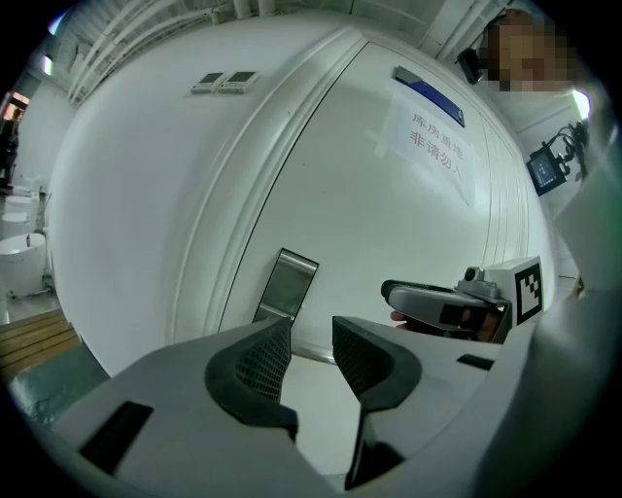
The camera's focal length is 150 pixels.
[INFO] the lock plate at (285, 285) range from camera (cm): 24.5
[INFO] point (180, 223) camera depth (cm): 22.3
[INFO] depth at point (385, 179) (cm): 25.2
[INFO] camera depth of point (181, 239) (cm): 22.0
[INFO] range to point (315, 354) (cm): 25.9
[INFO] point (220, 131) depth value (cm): 22.5
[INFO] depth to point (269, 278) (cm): 24.5
